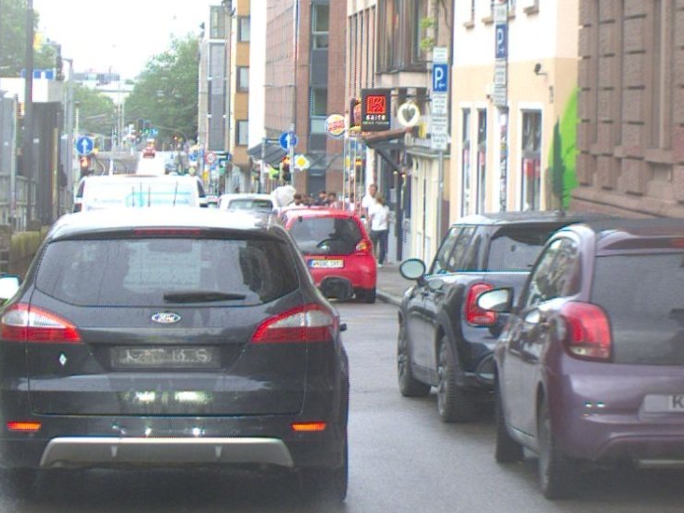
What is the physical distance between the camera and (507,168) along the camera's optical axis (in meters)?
56.3

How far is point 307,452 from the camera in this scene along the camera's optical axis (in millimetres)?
14874

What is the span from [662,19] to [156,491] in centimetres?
2369

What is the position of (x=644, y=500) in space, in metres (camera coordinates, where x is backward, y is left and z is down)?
(-17.00, -1.59, 1.28)

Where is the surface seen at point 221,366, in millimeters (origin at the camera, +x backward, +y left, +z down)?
(-14827, 556, 507)

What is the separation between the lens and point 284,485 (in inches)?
611

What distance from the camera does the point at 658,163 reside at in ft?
124

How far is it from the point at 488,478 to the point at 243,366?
148 inches

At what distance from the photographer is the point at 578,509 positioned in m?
16.5

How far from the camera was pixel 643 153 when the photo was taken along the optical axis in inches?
1555

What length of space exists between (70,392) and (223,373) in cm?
73

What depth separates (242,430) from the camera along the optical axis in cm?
1475

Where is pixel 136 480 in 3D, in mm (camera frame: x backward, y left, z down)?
(-15304, 981, 1064)

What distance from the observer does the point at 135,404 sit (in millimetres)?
14839

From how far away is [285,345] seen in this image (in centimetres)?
1482
